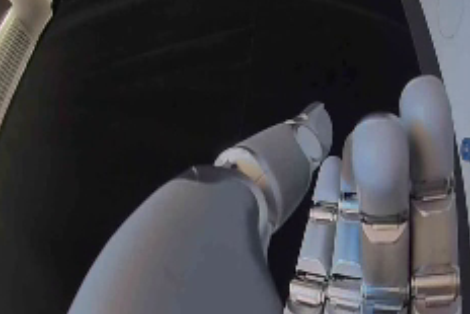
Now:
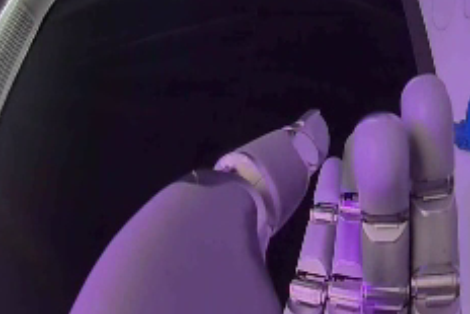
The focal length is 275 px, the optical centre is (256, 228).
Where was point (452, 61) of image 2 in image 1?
[462, 71]
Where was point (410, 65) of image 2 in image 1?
[413, 72]
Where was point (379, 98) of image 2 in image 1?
[381, 104]
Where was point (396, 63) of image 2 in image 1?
[399, 71]
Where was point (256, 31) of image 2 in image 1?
[254, 43]
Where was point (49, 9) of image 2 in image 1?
[45, 26]
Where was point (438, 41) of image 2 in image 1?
[446, 50]
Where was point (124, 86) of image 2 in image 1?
[122, 102]
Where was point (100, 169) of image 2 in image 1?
[99, 188]
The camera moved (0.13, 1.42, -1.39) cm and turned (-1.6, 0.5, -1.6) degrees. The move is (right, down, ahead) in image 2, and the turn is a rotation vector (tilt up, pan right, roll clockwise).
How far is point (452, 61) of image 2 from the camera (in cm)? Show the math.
Match in image 1: (462, 71)
Lens distortion: too large to triangulate
Depth by eye: about 21.2 cm
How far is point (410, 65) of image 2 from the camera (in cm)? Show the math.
Match in image 1: (413, 72)
Lens distortion: too large to triangulate
Depth by eye: about 62.5 cm
